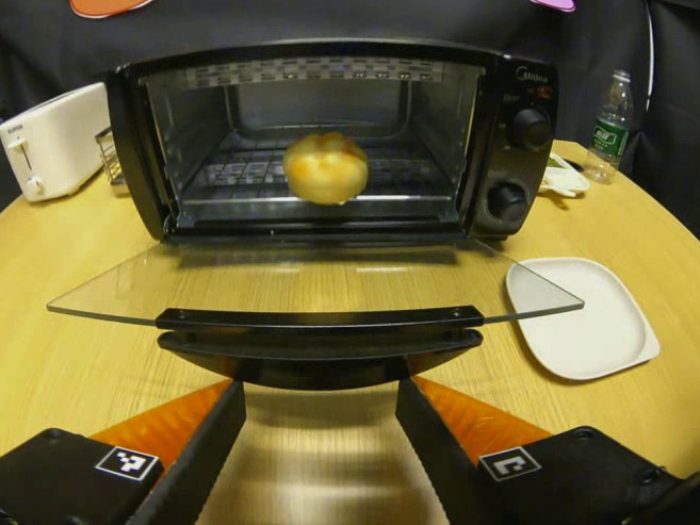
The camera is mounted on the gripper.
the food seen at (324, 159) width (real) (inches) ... 2.3
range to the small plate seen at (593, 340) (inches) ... 7.5
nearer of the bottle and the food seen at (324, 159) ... food
